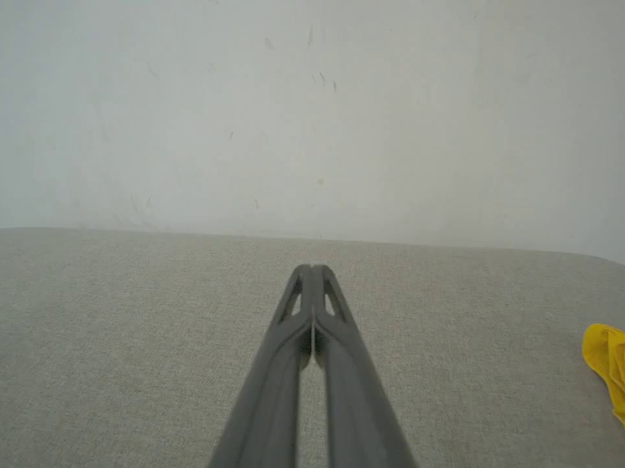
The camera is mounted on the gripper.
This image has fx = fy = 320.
How far apart, point to point, are pixel (x=143, y=331) and pixel (x=457, y=450)? (in m) Answer: 0.260 meters
Pixel (x=471, y=353) closer than 0.4 meters to the lens? Return a boolean. Answer: true
Guess how far pixel (x=396, y=153) is from the lens. (in m) Answer: 0.508 meters
